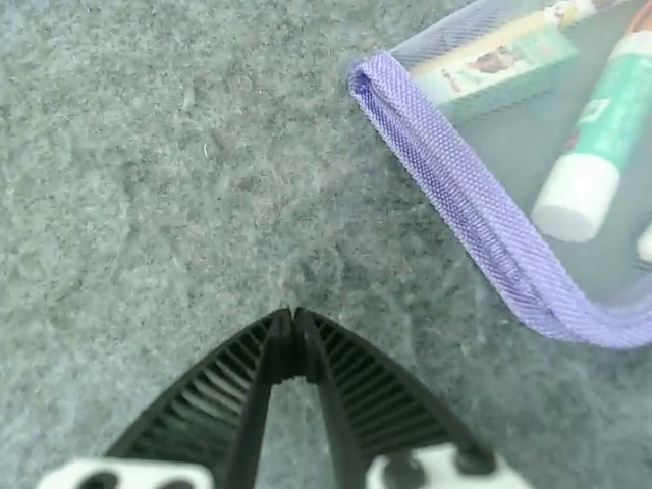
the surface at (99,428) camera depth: 153 millimetres
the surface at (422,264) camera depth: 160 millimetres
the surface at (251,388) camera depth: 99 millimetres
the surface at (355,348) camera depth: 112 millimetres
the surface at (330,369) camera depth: 102 millimetres
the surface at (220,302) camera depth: 162 millimetres
